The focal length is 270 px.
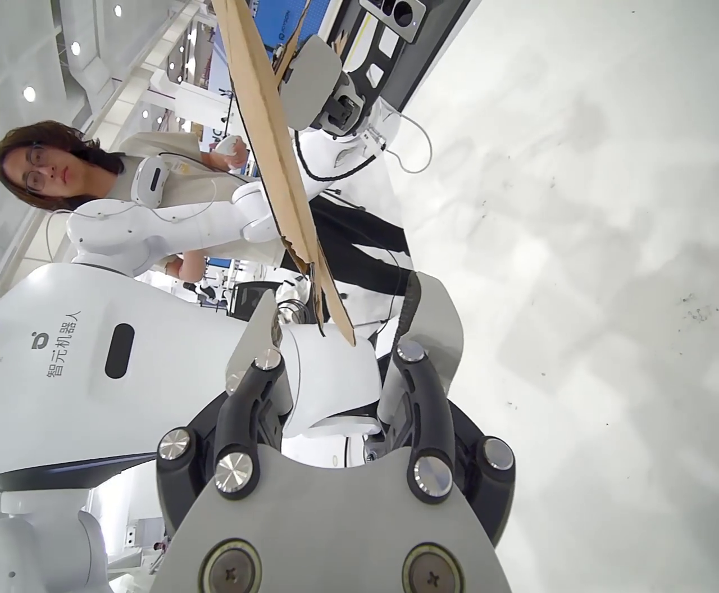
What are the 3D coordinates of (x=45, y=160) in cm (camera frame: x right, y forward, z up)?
(-79.0, 66.7, 34.4)

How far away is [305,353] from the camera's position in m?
0.490

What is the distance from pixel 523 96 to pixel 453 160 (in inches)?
5.24

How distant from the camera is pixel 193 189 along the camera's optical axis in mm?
799

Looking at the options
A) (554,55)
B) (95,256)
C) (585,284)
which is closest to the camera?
(585,284)

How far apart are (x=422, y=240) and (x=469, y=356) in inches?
8.98

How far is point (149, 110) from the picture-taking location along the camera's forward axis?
4.380 metres

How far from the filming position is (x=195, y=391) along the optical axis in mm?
361

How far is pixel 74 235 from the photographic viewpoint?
1.359ft

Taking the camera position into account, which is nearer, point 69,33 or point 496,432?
point 496,432

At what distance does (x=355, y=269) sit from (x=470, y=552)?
91.0 cm

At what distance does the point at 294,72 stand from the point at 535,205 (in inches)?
12.26

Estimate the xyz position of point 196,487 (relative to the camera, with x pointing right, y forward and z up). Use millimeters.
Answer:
(-34, 62, -47)

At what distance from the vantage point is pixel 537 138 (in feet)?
1.064

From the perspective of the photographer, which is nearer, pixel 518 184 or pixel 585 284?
pixel 585 284

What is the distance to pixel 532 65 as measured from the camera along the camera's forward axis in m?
0.336

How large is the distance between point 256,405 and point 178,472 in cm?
2.2

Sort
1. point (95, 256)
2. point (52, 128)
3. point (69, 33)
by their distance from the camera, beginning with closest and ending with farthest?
point (95, 256), point (52, 128), point (69, 33)

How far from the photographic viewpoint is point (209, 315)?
0.433 m

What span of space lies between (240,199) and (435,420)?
619mm

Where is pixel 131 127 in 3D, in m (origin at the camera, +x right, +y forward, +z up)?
(-3.384, 4.182, 2.605)

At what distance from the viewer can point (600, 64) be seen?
25.9 centimetres

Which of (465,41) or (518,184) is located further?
(465,41)
